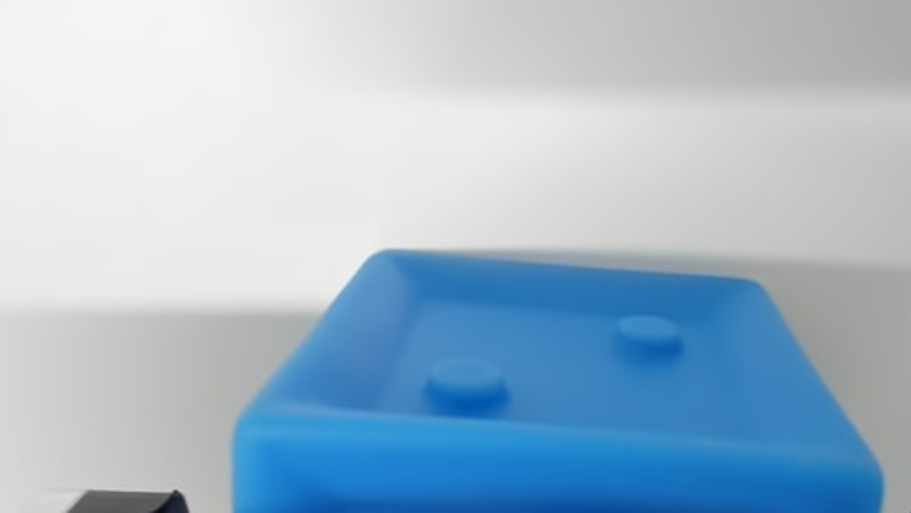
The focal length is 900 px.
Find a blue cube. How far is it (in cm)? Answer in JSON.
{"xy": [531, 485], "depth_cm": 7.5}
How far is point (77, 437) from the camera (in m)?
0.128
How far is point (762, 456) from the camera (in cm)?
7.6
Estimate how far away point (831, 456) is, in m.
0.076
